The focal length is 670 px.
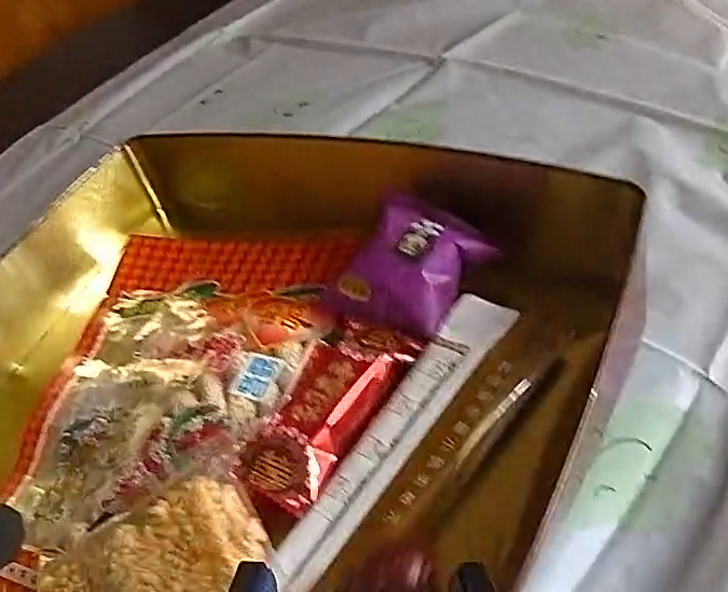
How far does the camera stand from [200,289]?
1.023 feet

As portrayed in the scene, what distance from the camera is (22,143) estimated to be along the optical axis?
541mm

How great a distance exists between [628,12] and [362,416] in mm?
402

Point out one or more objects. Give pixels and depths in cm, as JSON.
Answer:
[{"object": "tin", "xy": [32, 321], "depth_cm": 32.2}]

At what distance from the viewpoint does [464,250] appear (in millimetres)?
260

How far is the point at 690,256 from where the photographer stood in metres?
0.267

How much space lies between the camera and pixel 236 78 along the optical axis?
19.81 inches

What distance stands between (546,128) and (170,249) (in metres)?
0.213

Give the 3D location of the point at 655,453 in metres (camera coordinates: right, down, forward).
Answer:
(0.101, 0.052, 0.209)

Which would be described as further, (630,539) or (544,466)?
(544,466)

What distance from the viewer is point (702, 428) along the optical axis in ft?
0.694

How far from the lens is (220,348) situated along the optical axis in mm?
263

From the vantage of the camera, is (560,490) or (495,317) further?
(495,317)

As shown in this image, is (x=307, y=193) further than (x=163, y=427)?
Yes

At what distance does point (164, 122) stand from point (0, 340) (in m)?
0.234

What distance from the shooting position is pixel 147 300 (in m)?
0.318

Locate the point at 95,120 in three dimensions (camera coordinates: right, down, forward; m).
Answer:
(-0.226, -0.157, 0.524)

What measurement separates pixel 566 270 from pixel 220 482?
0.163m
